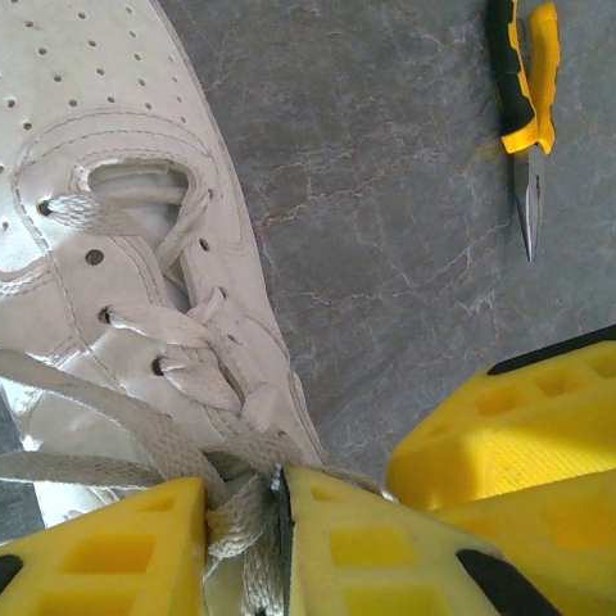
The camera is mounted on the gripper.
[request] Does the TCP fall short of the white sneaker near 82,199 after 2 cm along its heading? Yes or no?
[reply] Yes
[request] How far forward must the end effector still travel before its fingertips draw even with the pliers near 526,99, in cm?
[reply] Still 24.9 cm.
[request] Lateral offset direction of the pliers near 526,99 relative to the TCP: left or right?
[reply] Right for the pliers near 526,99.
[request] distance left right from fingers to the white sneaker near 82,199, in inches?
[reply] Something like 1.4 in left.
